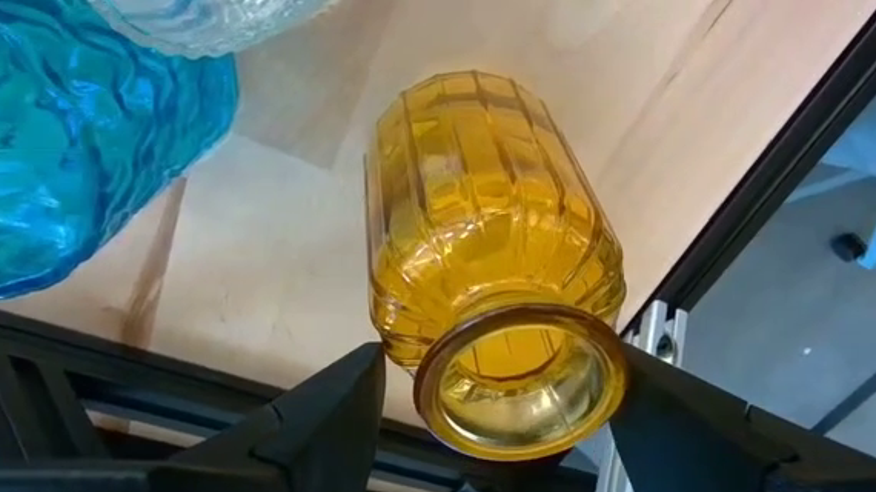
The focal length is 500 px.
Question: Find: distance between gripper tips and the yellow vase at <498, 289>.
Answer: 21 mm

